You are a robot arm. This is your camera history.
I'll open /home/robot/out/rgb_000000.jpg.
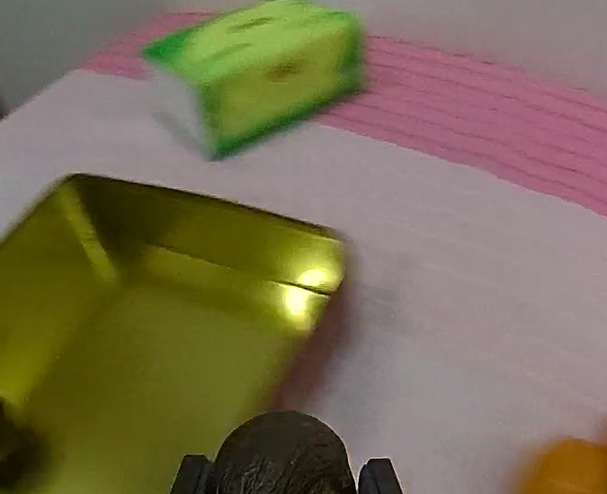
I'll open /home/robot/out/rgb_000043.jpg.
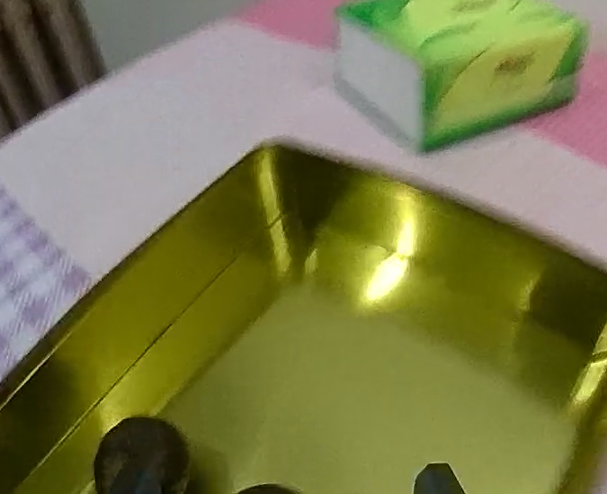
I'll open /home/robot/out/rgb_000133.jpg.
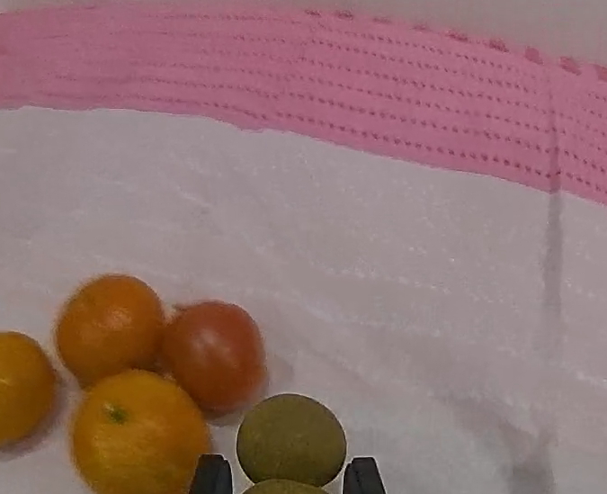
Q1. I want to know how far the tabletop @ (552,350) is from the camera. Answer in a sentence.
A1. It's about 18.6cm away.

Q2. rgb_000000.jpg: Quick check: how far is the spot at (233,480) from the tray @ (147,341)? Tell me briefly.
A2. Around 17.2cm, point to point.

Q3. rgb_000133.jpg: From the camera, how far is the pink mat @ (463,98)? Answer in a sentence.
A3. I'd estimate 29.9cm.

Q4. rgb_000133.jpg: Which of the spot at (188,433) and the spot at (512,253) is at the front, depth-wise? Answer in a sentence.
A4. The spot at (188,433) is closer to the camera.

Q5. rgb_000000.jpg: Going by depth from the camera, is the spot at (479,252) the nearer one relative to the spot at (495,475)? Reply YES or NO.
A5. NO.

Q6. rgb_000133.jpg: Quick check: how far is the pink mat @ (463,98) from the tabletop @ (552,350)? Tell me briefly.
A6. About 16.6cm, straight-line.

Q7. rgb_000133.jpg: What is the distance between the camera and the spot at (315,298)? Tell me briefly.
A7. Close to 20.4cm.

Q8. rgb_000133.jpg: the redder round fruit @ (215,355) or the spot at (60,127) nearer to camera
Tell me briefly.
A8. Closer: the redder round fruit @ (215,355)

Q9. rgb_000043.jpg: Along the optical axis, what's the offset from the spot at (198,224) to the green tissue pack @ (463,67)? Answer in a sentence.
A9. My estimate is 5.2cm.

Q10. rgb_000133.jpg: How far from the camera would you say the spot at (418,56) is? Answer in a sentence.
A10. Its depth is about 32.6cm.

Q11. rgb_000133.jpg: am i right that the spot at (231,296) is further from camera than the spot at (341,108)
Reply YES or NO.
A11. NO.

